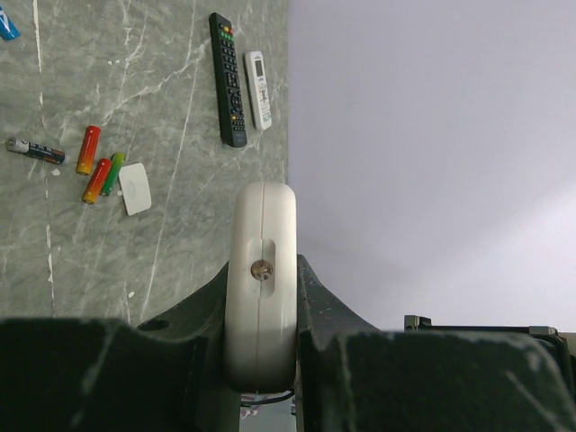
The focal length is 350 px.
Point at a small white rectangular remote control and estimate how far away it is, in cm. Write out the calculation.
Pixel: (253, 58)
Opposite edges: (252, 52), (264, 129)
Size in pixels = sqrt((264 - 252)^2 + (129 - 52)^2) = 78 px
True size: about 12.9 cm
Depth = focal length * true size / size in pixels = 350 * 12.9 / 78 = 57.9 cm
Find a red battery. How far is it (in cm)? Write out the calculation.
Pixel: (93, 132)
Opposite edges: (82, 174), (94, 126)
Size in pixels = sqrt((94 - 82)^2 + (174 - 126)^2) = 49 px
True size: about 4.4 cm
Depth = focal length * true size / size in pixels = 350 * 4.4 / 49 = 31.4 cm
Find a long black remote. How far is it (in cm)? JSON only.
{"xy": [230, 112], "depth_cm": 51.1}
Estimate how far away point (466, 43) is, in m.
0.73
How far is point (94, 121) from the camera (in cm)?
31.4
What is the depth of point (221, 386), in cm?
7.7
